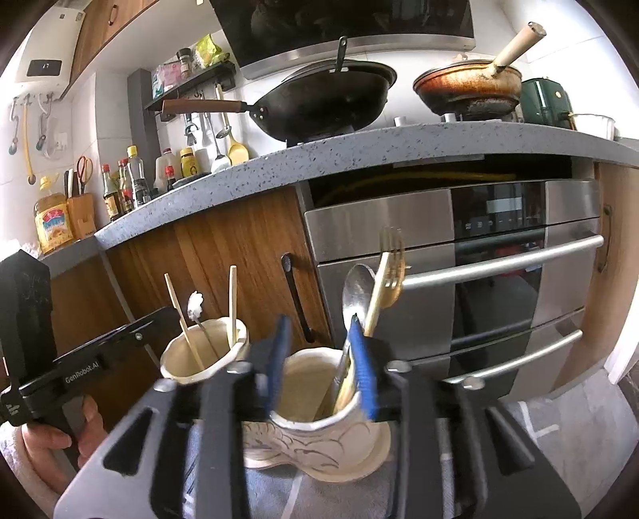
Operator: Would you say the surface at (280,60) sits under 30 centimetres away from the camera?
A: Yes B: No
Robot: B
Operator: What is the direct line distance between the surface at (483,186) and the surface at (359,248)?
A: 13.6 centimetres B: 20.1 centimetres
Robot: B
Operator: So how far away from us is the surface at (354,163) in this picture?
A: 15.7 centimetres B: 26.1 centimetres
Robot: B
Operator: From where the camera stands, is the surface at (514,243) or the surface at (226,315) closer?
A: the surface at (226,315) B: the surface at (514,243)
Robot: B
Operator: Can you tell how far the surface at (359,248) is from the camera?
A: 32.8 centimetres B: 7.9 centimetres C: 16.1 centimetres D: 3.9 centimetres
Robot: A
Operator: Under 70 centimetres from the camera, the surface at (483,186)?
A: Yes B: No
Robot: A
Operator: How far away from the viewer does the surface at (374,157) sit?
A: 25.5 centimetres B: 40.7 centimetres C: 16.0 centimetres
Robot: A
